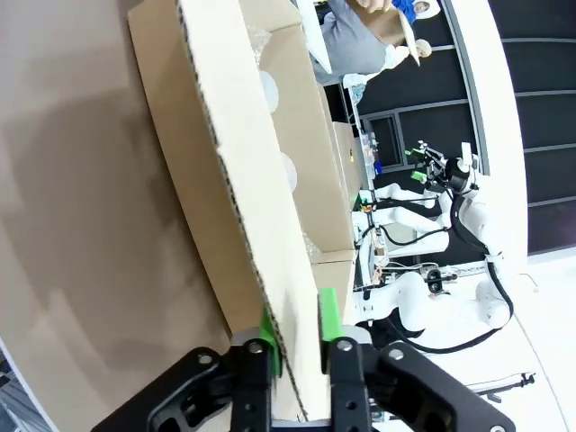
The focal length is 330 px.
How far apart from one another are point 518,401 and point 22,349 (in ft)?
11.166

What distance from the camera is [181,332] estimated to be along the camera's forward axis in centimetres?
24.4

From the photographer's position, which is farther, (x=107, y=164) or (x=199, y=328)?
(x=199, y=328)

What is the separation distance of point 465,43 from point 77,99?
514.3 cm

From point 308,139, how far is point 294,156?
37 mm

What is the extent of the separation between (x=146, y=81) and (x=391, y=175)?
5.035 m

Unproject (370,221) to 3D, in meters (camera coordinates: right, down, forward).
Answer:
(0.588, 0.005, 2.272)

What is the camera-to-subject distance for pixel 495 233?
2.673ft

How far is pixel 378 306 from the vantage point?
1.105 metres

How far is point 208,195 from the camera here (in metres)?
0.250

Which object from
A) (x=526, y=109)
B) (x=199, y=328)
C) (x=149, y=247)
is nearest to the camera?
(x=149, y=247)

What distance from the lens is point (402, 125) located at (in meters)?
4.608

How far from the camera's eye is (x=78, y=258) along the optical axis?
163 mm

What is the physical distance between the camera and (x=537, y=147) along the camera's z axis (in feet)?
12.851

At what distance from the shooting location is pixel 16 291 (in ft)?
0.394

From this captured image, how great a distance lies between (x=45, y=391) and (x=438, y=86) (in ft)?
17.025

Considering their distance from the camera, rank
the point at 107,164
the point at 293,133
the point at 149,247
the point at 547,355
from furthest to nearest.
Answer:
the point at 547,355, the point at 293,133, the point at 149,247, the point at 107,164

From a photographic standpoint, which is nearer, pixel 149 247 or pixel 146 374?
pixel 146 374

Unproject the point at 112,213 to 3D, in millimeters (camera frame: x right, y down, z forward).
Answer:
(-116, -5, 194)

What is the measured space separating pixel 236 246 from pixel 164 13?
0.635 ft

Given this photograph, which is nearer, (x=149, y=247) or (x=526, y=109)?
(x=149, y=247)

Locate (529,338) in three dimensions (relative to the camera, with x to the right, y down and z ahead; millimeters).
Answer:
(2793, 1360, 2851)

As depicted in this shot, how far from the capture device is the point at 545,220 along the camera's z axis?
13.769 ft
